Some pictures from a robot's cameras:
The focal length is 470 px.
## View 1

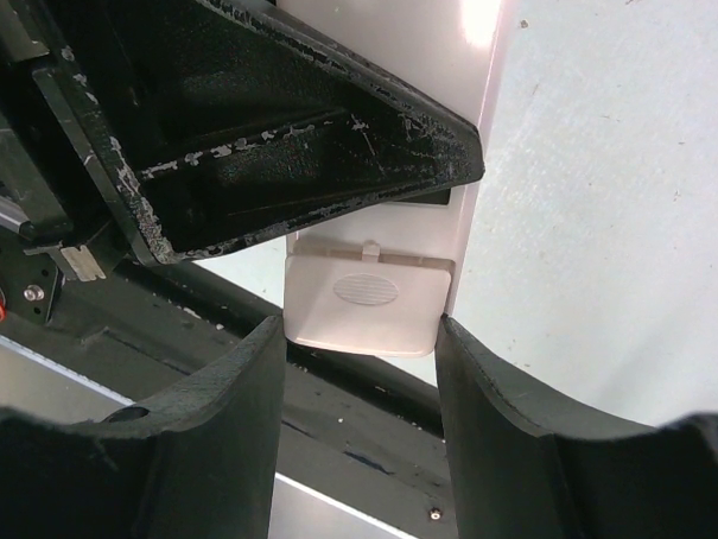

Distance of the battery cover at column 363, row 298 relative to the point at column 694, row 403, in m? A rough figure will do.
0.34
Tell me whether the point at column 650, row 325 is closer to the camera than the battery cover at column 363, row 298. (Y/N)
N.
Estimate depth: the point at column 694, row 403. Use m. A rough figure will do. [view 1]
0.34
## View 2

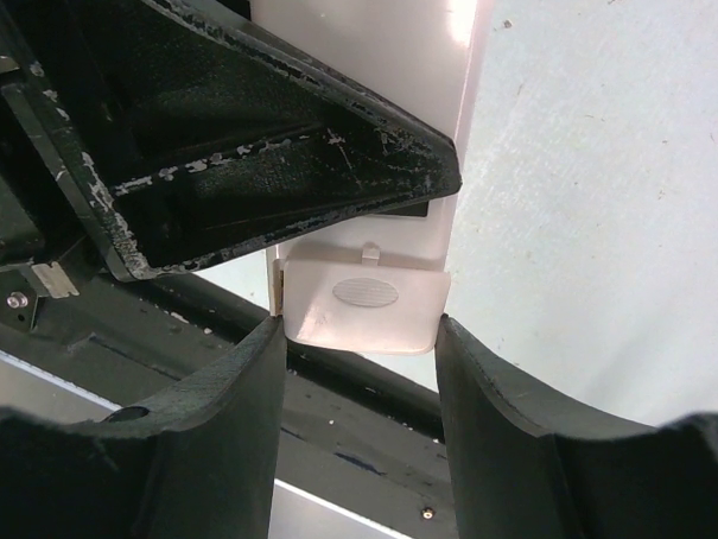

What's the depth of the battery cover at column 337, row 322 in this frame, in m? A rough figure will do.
0.14
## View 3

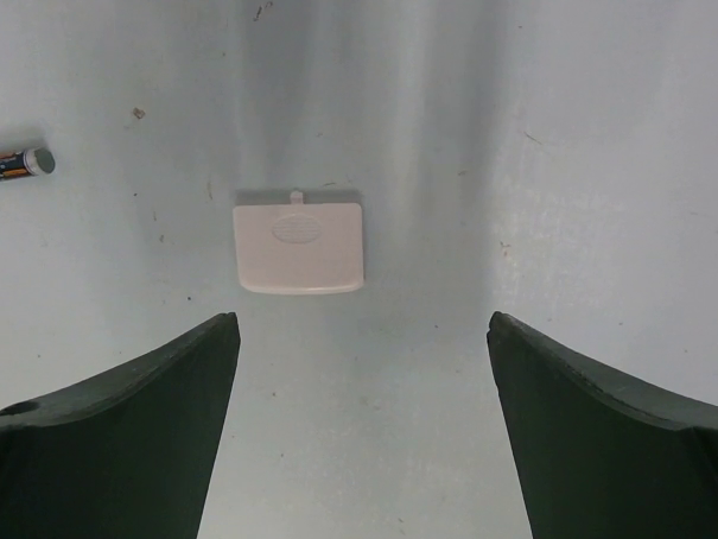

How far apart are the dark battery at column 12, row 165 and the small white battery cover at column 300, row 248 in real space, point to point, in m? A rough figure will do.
0.11
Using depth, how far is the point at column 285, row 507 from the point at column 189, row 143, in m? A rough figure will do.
0.17
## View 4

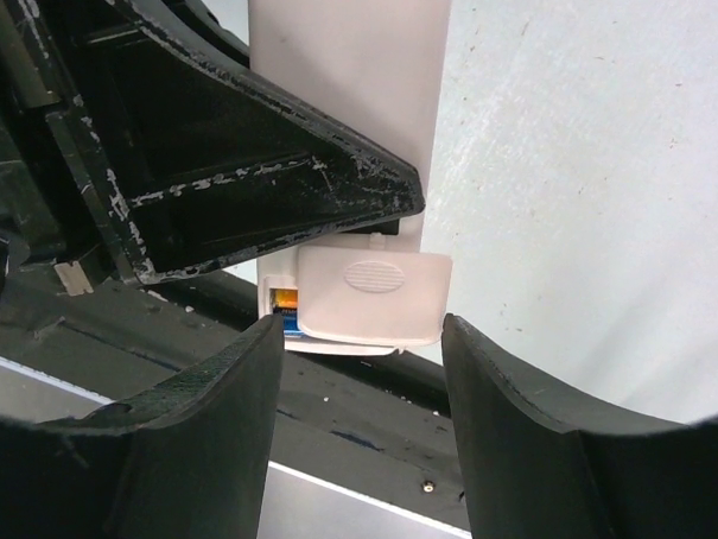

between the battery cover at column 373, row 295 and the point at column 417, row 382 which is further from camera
point at column 417, row 382
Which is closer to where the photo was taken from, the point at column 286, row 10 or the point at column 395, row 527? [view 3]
point at column 286, row 10
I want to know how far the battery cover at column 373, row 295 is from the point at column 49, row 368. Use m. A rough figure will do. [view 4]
0.35
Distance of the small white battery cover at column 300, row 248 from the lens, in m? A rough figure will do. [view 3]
0.18
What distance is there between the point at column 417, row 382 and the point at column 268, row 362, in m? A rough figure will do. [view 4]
0.26
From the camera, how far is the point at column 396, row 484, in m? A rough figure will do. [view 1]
0.42
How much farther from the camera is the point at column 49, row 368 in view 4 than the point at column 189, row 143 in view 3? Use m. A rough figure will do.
0.21
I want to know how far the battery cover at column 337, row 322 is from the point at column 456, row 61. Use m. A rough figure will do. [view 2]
0.08
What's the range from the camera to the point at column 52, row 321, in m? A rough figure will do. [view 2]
0.39
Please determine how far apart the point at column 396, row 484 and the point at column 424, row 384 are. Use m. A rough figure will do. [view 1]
0.11
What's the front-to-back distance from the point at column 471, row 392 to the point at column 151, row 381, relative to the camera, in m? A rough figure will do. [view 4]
0.27
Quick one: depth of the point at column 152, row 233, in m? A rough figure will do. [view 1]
0.11
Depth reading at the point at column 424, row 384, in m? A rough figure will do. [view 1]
0.38
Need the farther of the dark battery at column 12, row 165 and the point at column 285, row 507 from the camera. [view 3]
point at column 285, row 507
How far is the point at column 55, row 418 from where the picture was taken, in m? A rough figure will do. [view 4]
0.41
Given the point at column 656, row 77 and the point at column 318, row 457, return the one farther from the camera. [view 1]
point at column 318, row 457
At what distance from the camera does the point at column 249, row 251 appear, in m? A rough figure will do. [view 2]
0.11
